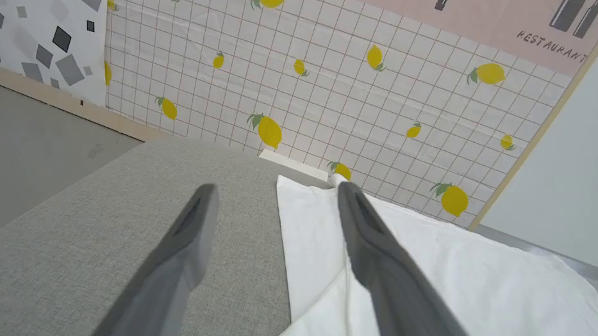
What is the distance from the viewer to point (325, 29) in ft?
2.737

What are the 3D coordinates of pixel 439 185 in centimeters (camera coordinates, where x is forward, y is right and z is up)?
(96.7, 41.0, -5.2)

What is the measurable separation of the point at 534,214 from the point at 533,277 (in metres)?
0.915

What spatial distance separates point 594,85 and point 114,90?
1.468m

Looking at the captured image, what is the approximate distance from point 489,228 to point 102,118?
4.737 feet

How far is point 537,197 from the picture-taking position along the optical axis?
3.707ft

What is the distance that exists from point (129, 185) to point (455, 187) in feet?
2.963

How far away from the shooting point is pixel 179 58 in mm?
915

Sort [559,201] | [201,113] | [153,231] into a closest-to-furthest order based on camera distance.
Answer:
[153,231] → [201,113] → [559,201]

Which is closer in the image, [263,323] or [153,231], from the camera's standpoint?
[263,323]

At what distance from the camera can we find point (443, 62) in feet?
2.731

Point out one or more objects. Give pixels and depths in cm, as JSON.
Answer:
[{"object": "lemon-patterned grid panel", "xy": [305, 80], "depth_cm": 89.5}, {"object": "garment", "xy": [465, 310], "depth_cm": 30.5}]

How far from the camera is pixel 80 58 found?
0.952m

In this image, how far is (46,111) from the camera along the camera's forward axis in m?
1.025

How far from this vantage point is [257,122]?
0.967 meters

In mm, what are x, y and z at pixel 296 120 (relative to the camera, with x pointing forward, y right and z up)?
(947, -10, 143)

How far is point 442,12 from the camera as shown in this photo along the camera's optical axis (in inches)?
31.06

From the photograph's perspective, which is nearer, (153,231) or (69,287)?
(69,287)
